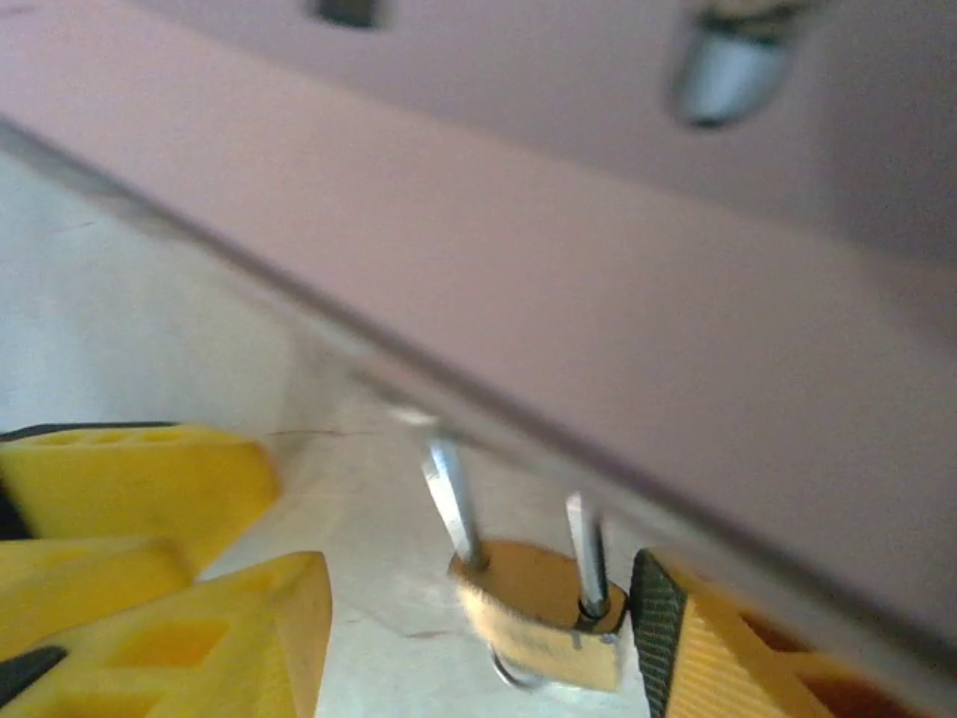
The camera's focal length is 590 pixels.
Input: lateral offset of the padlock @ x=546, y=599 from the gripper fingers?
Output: Right: 0.5 inches
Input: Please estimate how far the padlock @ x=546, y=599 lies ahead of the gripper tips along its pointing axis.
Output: 0.3 inches
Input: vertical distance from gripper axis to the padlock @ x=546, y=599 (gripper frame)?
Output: Down: 0.5 inches
